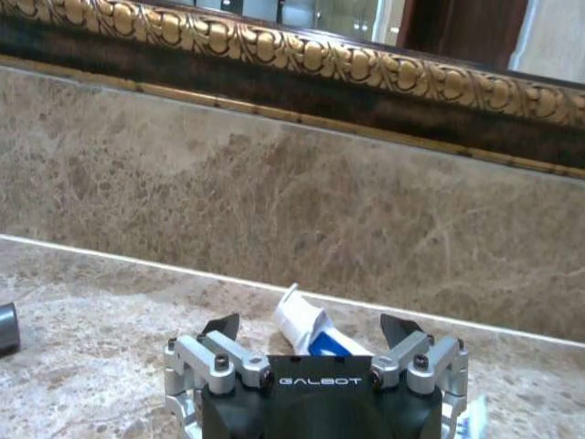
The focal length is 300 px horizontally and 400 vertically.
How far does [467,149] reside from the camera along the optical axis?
27.0cm

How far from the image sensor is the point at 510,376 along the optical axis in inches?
9.63

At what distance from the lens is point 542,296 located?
11.58 inches

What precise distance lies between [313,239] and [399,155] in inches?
3.89

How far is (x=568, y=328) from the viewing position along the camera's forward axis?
30.0 cm

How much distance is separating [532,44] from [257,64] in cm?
60.9

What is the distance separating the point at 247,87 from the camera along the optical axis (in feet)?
0.847

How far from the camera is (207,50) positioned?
0.803 feet

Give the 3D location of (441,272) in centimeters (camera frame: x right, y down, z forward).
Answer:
(14.3, 3.4, 29.2)

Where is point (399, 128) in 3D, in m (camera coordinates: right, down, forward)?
(0.094, -0.066, 0.267)

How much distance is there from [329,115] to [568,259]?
25.3 cm

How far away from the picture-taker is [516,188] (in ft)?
0.898

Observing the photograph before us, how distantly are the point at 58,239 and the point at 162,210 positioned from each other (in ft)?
0.359

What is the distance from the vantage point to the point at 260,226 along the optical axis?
287mm

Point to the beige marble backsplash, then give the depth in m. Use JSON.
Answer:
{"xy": [274, 202], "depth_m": 0.281}
